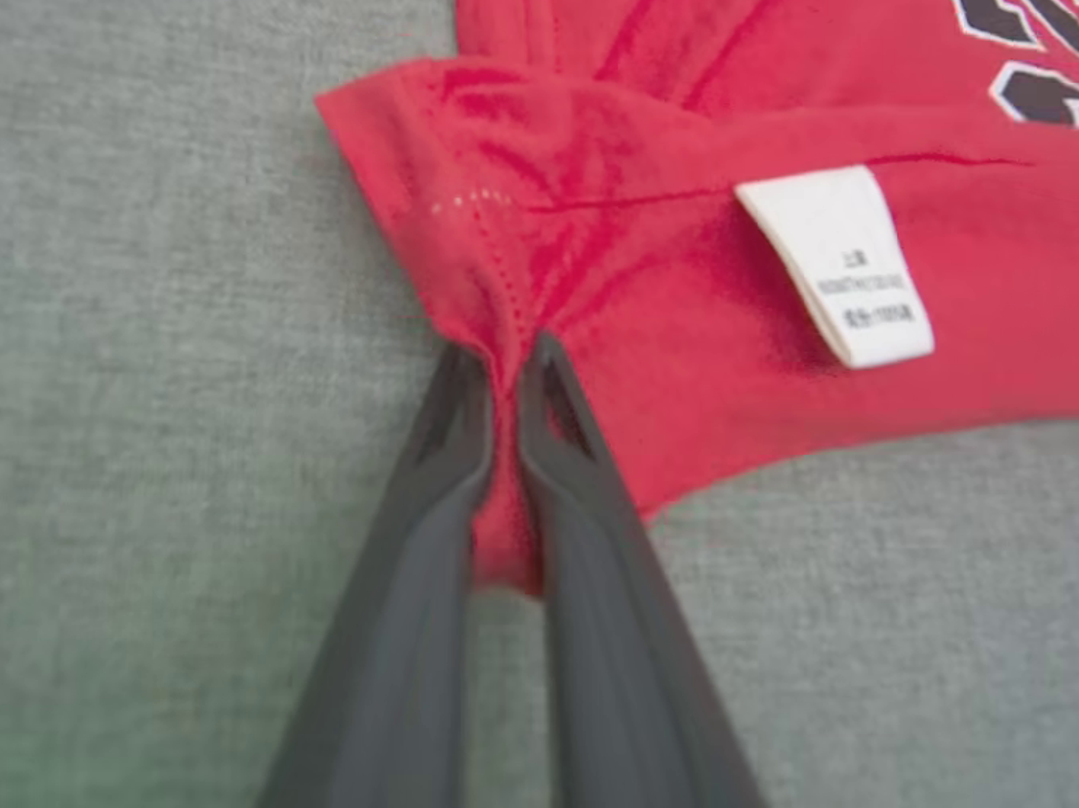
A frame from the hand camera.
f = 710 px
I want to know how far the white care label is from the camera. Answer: 11.1 cm.
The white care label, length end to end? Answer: 3.3 cm.
